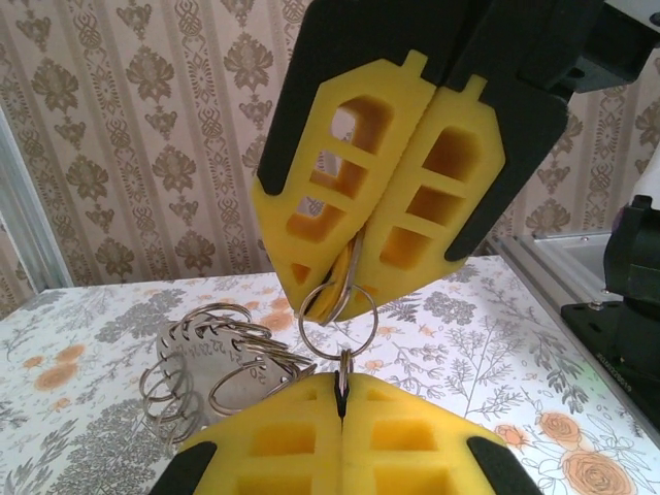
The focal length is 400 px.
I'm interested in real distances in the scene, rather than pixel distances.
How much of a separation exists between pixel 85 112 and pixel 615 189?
2.589 ft

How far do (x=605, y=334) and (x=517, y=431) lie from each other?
0.152 m

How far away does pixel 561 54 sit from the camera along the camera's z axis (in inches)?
2.72

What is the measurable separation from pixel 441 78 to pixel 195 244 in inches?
25.09

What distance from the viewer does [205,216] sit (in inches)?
25.13

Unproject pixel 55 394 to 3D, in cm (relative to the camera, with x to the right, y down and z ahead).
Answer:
(-28.0, 14.7, 39.9)

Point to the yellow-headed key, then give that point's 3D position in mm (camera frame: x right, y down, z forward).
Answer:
(330, 299), at (-1, 12, 94)

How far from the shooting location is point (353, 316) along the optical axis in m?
0.100

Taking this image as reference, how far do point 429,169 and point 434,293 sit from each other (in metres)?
0.434

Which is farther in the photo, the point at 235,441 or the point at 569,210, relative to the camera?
the point at 569,210

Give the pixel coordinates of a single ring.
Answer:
(338, 322)

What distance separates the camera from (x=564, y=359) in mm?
369

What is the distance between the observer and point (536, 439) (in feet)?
0.969

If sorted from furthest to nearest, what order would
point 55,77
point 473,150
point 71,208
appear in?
1. point 71,208
2. point 55,77
3. point 473,150

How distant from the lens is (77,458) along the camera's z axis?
32.3cm

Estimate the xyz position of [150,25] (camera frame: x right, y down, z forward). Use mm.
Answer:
(-245, -298, 531)

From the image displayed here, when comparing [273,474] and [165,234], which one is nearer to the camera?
[273,474]

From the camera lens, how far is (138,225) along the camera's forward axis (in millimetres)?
650

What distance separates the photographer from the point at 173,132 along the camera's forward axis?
1.927ft
